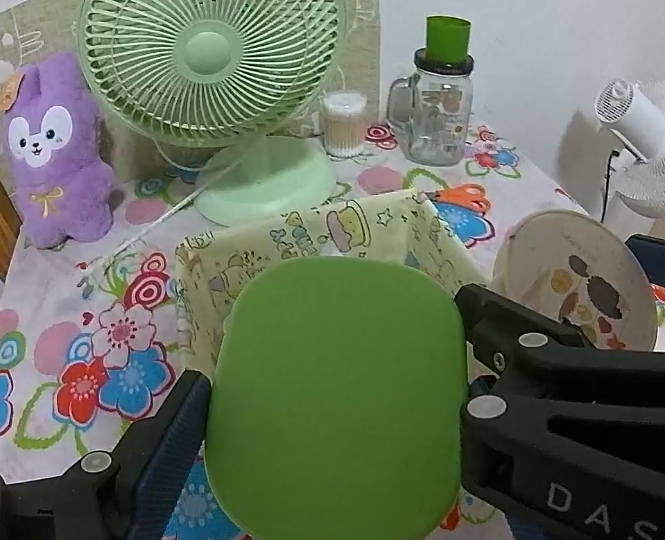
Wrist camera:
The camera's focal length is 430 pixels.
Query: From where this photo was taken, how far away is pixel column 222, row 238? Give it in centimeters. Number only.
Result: 31.0
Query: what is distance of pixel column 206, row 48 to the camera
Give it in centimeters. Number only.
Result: 27.3
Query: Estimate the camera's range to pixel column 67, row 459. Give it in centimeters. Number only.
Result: 27.8
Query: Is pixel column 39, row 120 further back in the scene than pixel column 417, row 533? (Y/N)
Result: Y.
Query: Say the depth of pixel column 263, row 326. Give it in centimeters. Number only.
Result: 12.6
